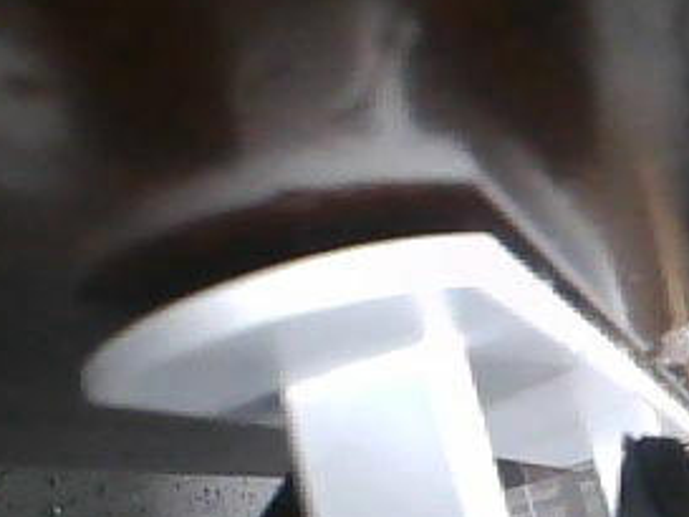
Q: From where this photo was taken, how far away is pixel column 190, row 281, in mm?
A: 87 millimetres
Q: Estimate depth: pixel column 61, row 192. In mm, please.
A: 76 millimetres
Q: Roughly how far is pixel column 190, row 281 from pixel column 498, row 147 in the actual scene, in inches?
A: 0.9 inches
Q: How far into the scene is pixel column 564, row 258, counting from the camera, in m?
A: 0.107 metres
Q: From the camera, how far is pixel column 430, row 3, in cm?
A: 6.9 centimetres
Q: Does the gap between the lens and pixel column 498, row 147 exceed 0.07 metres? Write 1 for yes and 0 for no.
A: 1
